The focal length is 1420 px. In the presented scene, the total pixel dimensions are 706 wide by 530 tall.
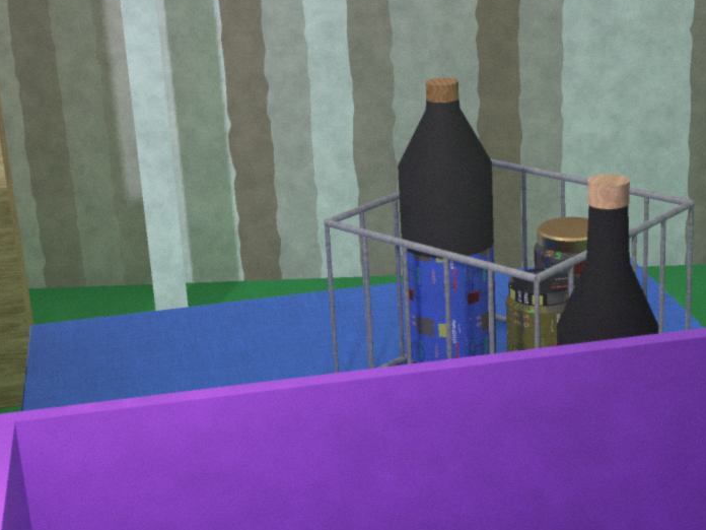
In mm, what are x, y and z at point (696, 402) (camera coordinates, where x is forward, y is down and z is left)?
(973, 94, -236)

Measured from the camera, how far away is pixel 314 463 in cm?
94.0

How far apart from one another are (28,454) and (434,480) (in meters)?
0.269

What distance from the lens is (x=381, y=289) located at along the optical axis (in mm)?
1664

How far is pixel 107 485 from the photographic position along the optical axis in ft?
3.020

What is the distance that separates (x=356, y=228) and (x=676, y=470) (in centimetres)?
43.1

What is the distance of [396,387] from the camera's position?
93.1 cm

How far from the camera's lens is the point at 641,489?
3.247 ft

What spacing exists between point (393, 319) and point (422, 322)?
0.237 metres

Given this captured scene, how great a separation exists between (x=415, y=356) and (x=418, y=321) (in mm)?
40

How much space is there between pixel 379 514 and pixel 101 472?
0.622ft

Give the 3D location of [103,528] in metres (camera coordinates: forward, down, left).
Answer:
(0.931, 0.173, 0.164)

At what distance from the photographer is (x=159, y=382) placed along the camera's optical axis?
1.460 m

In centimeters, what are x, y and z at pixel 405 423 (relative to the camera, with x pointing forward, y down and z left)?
(94.1, 10.6, -3.5)

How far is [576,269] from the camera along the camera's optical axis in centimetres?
135.1

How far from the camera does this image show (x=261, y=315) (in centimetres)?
161.3

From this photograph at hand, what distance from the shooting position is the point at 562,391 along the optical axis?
95.2 cm

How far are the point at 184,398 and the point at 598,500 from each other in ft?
0.985
